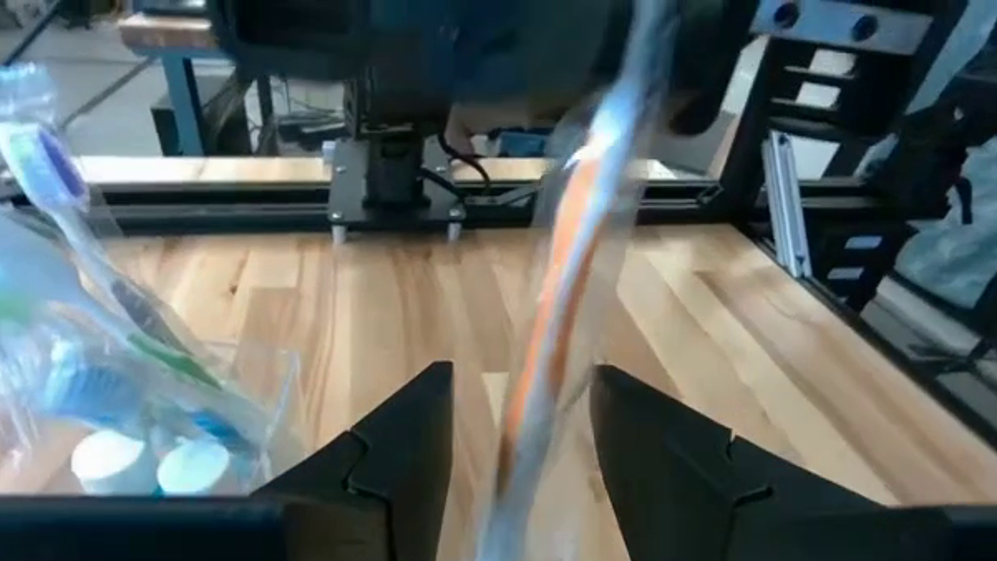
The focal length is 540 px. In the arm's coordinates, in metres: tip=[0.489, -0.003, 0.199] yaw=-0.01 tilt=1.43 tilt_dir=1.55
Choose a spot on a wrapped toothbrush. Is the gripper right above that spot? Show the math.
Wrapped toothbrush: at (566, 299)
Spot straight below the gripper: (527, 397)
Offset right in the picture ≈ 0.002 m
Offset up in the picture ≈ -0.014 m (as if seen from straight overhead; perspective puts the point's pixel above the landing spot)
Picture right, in the arm's axes = (cos(yaw), sin(yaw)) = (cos(-0.01), sin(-0.01)) = (1.000, -0.010)
Picture up, in the arm's axes = (-sin(yaw), cos(yaw)) = (0.010, 1.000)
Move = offset right * picture right + offset up * picture up = 0.002 * (1.000, -0.010) + (-0.014) * (0.010, 1.000) = (0.002, -0.014) m
Target = tip + move = (0.489, -0.003) + (0.002, -0.014) = (0.491, -0.017) m
Distance to move = sqrt(0.002^2 + (-0.014)^2) = 0.014 m
Lined up (within 0.02 m)? 0.014 < 0.02, so yes
